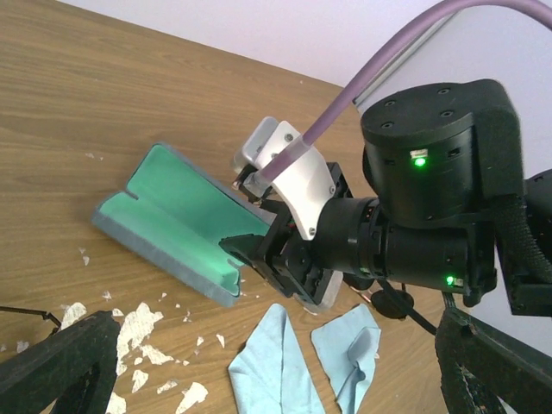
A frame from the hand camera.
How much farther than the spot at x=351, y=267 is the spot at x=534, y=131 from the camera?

40.3 centimeters

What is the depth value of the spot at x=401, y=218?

18.8 centimeters

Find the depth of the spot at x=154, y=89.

48.2 centimeters

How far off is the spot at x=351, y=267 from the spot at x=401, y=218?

6.2 centimeters

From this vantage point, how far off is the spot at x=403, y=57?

81.7 centimeters

